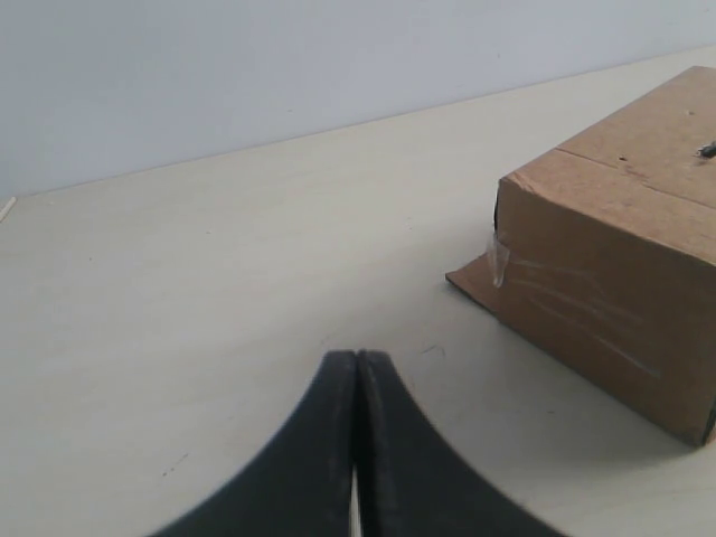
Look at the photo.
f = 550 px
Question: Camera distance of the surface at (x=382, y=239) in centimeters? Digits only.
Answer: 46.4

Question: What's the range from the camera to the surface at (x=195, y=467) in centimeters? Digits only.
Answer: 31.7

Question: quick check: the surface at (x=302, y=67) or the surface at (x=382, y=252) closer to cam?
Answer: surface at (x=382, y=252)

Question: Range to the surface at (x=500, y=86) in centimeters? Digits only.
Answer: 67.1

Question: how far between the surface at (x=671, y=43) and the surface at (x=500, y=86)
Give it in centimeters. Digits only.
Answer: 20.9

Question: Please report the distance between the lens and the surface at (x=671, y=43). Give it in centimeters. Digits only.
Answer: 66.7

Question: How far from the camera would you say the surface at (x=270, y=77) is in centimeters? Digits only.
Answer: 62.5

